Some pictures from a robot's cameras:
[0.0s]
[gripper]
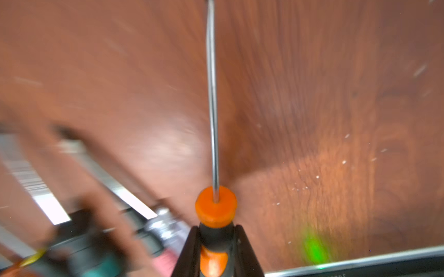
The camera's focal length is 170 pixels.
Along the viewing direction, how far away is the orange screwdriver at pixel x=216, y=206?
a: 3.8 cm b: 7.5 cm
b
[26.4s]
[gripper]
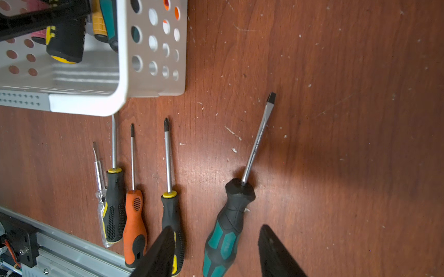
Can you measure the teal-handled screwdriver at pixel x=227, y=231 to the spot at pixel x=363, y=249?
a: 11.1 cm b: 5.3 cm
a
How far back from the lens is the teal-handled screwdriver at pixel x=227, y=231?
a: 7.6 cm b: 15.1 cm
b
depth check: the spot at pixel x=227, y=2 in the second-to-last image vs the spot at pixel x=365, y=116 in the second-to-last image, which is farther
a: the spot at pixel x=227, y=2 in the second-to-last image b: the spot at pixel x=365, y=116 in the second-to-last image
b
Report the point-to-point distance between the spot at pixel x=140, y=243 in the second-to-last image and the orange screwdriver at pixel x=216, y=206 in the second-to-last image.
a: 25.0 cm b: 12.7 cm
b
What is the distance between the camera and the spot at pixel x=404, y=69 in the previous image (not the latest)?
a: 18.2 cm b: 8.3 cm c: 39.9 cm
b
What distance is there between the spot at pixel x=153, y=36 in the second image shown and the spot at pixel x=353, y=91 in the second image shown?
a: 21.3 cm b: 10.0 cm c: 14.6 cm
c
